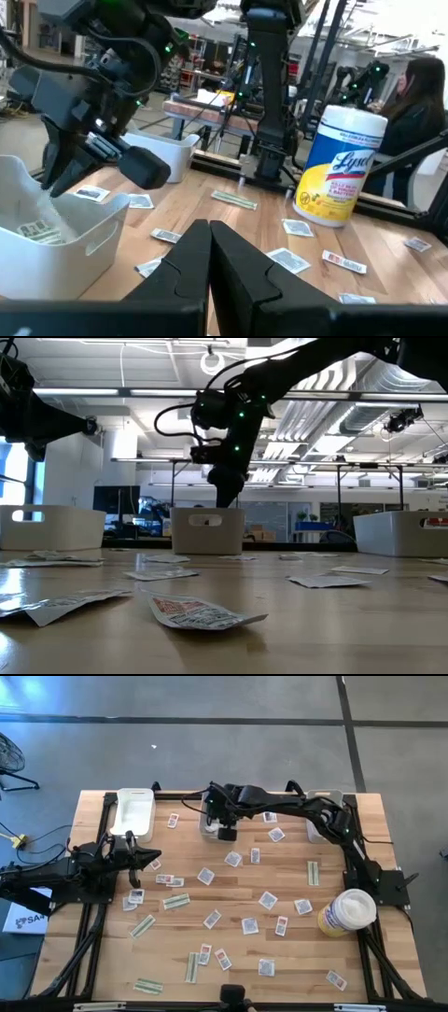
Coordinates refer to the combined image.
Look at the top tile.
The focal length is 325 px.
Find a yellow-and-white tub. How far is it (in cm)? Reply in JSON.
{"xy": [342, 166], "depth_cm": 57.7}
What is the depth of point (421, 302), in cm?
43.2
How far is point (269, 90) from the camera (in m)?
0.622
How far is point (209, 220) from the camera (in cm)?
54.1
